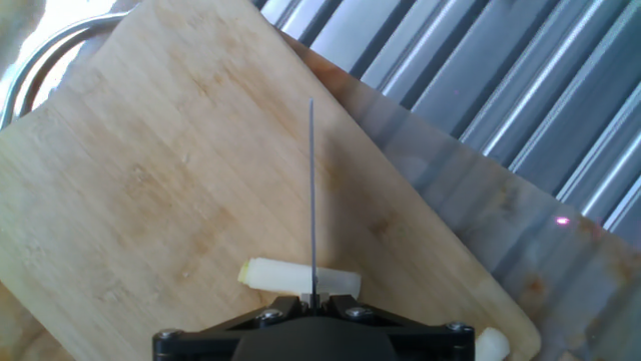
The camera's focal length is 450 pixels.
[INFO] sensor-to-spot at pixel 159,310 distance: 29 centimetres
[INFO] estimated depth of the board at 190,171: 29 centimetres
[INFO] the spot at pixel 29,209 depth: 28 centimetres
